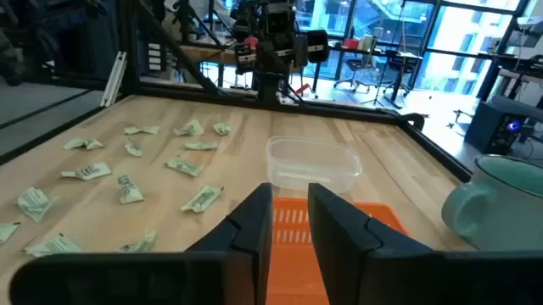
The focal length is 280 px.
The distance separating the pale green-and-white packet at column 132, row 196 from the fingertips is 11.7 inches.
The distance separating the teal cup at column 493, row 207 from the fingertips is 12.5 inches.
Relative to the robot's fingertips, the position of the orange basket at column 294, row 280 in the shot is lower.
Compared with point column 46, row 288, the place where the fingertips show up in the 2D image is higher.
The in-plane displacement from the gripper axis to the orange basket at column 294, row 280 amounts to 0.5 inches right and 6.0 inches down.
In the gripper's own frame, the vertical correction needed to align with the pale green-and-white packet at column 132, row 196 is 4.6 inches down.
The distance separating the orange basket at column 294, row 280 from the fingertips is 7.3 inches.
